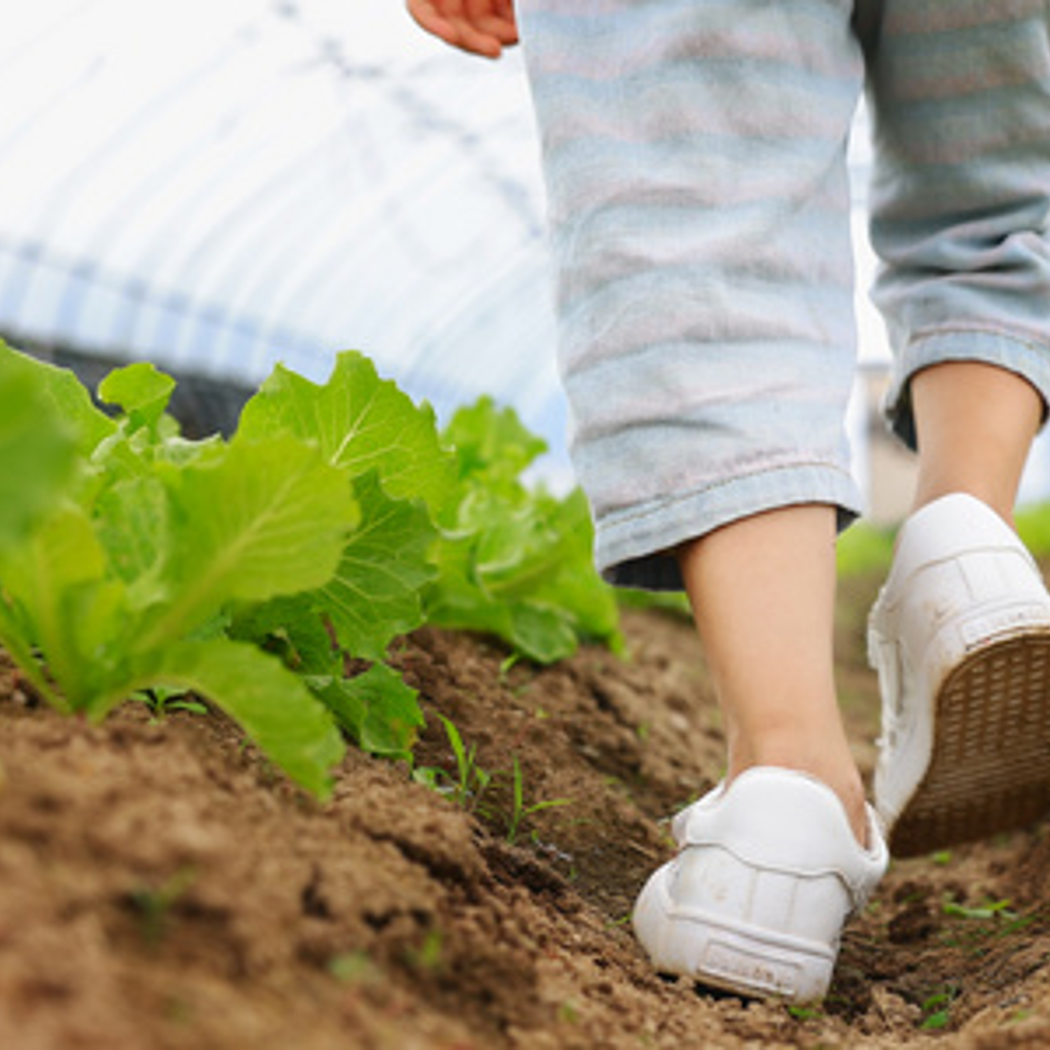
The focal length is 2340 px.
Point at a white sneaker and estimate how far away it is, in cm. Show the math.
Location: (967, 680)
Opposite edges: (967, 498), (967, 838)
Size in the image = 838 - 498 = 340 px
True size ≈ 10.8 cm
Depth = focal length · true size / size in the image = 2340 · 10.8 / 340 = 74.3 cm
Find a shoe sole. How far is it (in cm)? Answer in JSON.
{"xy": [995, 747], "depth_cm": 76.2}
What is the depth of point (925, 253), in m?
0.810
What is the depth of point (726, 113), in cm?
67.6
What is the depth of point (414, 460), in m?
0.705
